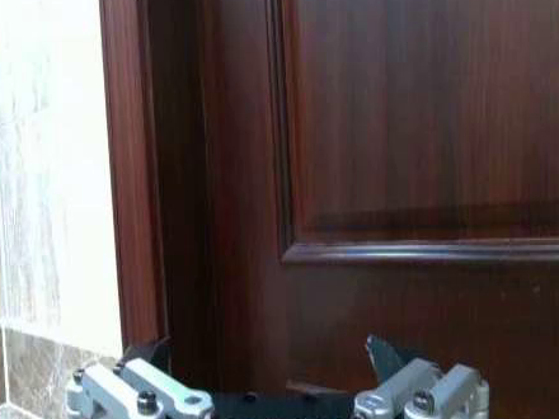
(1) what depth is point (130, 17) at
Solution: 21.0 in
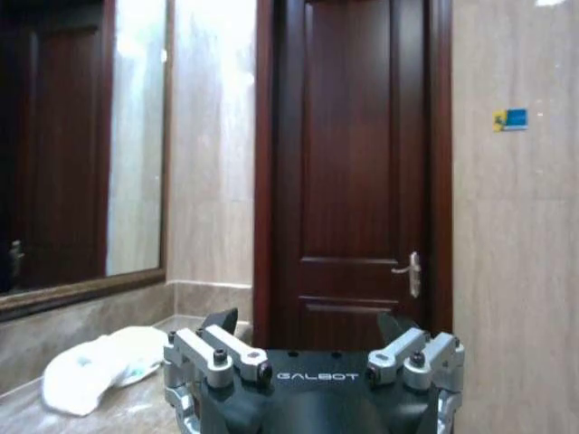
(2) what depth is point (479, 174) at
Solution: 47.5 in
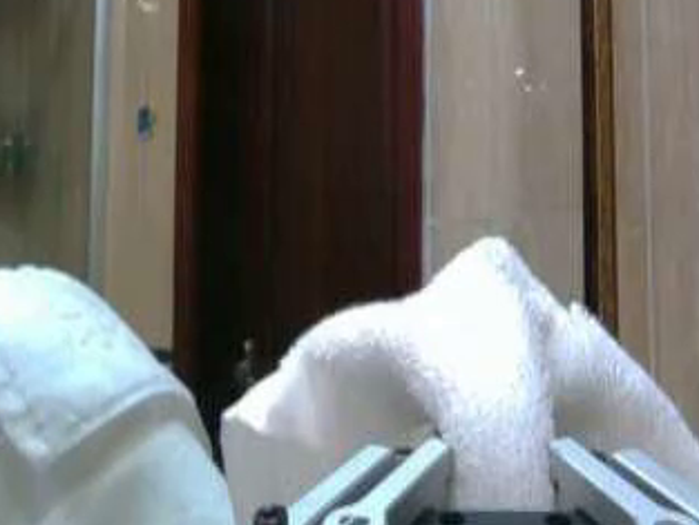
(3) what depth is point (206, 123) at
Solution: 65.2 in
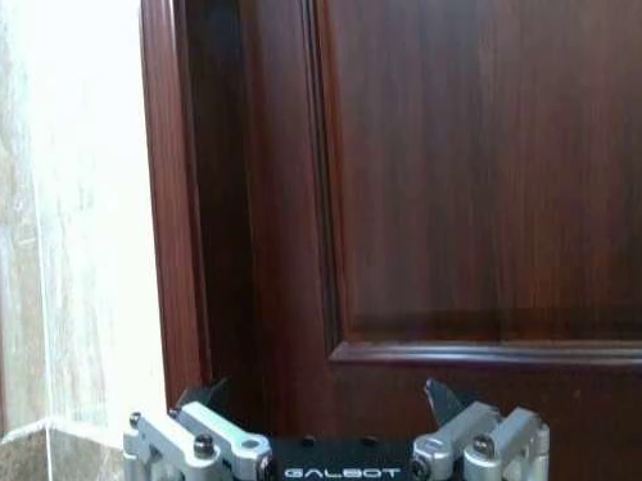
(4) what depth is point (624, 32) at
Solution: 15.6 in
